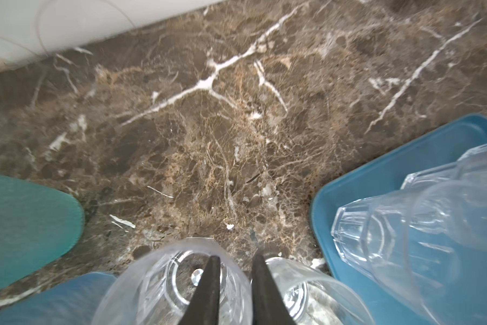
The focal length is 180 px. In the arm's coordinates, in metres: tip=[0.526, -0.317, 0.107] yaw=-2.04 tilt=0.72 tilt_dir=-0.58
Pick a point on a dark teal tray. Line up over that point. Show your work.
Dark teal tray: at (437, 149)
Going straight down, the gripper lands at: (226, 238)
Gap right in the picture ≈ 0.251 m
Gap up in the picture ≈ 0.091 m
Picture right, in the arm's axes = (cos(yaw), sin(yaw)) = (cos(-2.04), sin(-2.04)) = (-0.452, -0.892)
Picture up, in the arm's axes = (-sin(yaw), cos(yaw)) = (0.892, -0.452)
Move = gap right × picture right + gap up × picture up = 0.251 × (-0.452, -0.892) + 0.091 × (0.892, -0.452) = (-0.032, -0.265) m
New position = tip + move = (0.526, -0.317) + (-0.032, -0.265) = (0.494, -0.582) m
Length of the move = √((-0.032)² + (-0.265)²) = 0.267 m
Lined up before moving (within 0.02 m)? 0.267 ≥ 0.02, so no
